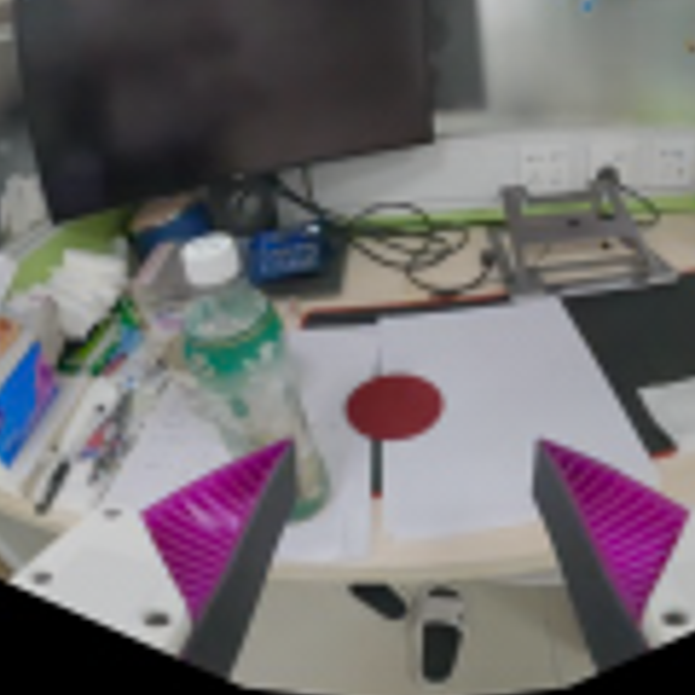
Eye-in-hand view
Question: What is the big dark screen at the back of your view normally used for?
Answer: Displaying a computer's output

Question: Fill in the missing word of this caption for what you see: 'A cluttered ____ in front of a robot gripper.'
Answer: Desk

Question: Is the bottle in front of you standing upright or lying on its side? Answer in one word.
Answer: Upright

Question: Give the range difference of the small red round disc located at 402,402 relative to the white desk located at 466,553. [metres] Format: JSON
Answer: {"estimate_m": 0.132}

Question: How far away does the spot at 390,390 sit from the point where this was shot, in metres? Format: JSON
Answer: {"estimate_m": 0.479}

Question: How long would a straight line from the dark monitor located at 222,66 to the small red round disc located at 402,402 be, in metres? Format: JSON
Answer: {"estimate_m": 0.456}

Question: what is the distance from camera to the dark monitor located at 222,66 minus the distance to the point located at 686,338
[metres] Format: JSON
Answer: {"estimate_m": 0.096}

